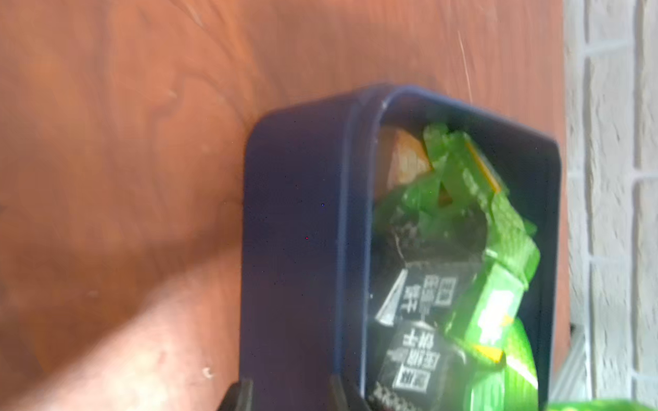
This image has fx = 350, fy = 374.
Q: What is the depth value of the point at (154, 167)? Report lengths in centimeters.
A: 11.1 cm.
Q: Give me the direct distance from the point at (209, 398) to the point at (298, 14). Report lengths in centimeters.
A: Best guess: 15.2 cm.
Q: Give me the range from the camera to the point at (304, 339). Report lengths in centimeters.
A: That's 12.2 cm.
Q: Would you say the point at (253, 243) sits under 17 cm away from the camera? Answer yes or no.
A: Yes
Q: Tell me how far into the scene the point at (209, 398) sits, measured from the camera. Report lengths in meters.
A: 0.130 m.
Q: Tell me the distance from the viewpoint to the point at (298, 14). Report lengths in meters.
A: Roughly 0.151 m from the viewpoint.
